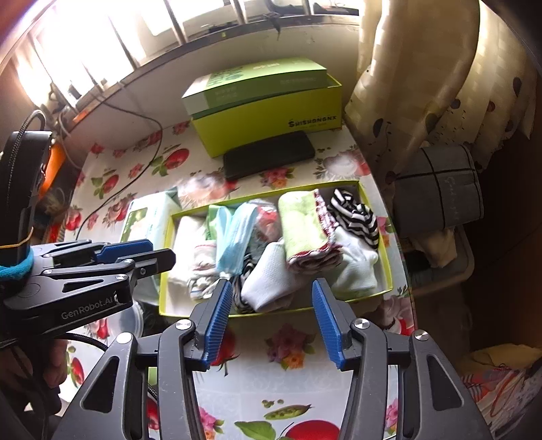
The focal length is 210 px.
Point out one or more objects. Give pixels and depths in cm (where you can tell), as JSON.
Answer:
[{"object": "tray", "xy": [271, 311], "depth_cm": 20.7}, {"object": "curtain", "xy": [423, 85]}]

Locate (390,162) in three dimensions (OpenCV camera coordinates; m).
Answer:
(0.256, -0.146, 0.378)

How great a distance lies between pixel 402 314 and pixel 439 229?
392 millimetres

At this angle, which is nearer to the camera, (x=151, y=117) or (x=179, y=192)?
(x=179, y=192)

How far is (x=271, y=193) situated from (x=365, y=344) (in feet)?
0.78

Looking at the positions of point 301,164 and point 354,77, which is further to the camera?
point 354,77

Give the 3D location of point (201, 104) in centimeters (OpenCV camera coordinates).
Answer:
(-11.5, -20.9, 28.8)

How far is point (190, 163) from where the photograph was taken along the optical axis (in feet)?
1.32

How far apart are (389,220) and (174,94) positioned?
544 mm

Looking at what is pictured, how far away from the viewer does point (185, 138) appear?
0.46m

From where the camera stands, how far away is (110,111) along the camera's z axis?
0.39 metres

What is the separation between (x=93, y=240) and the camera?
37.3 centimetres

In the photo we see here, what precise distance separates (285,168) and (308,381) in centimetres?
31.5

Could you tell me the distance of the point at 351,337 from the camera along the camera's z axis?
72mm

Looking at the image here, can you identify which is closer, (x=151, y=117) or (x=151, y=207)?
(x=151, y=207)

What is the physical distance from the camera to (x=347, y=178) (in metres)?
0.31

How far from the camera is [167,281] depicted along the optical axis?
25.5 centimetres

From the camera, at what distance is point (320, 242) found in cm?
18.7
